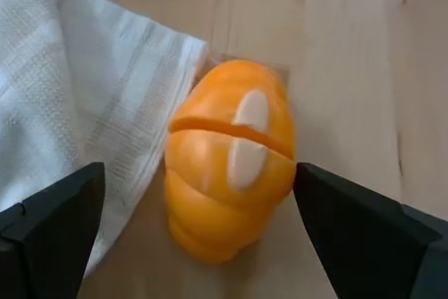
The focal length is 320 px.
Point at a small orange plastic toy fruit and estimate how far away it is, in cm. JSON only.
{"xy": [230, 165], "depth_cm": 9.2}
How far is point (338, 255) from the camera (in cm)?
8.4
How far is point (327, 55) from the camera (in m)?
0.149
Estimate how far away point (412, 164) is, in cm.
13.9
